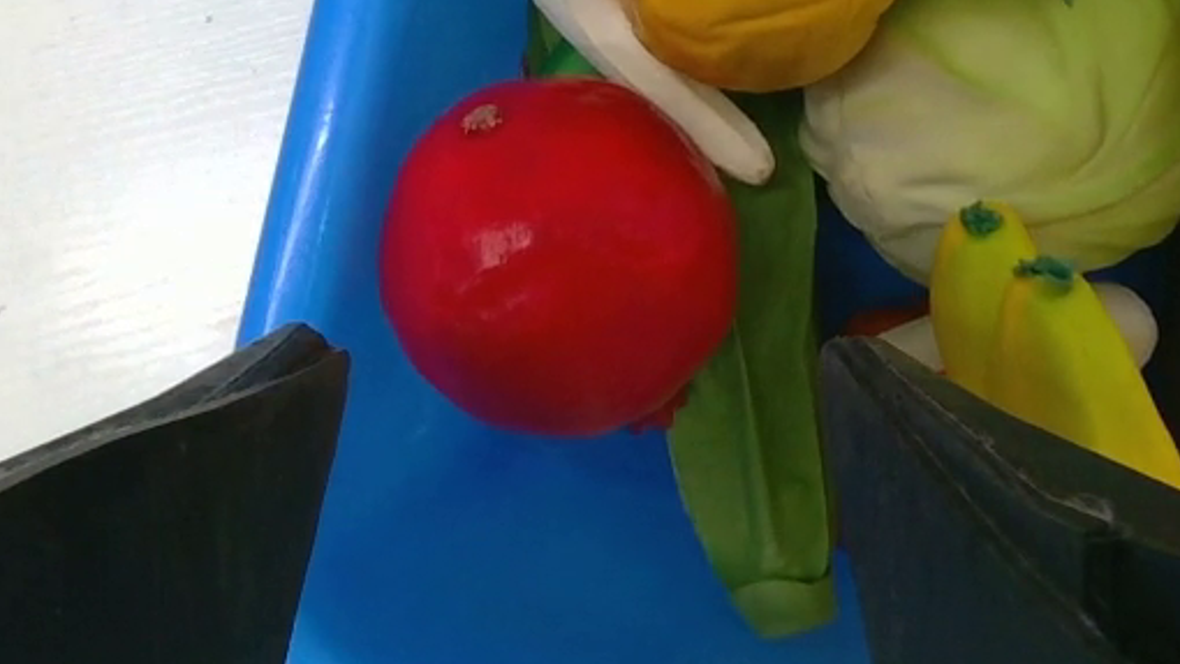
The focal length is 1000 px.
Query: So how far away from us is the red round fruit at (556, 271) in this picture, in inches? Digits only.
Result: 7
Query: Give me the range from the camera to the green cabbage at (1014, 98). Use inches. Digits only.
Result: 8
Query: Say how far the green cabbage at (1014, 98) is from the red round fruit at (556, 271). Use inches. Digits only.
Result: 4
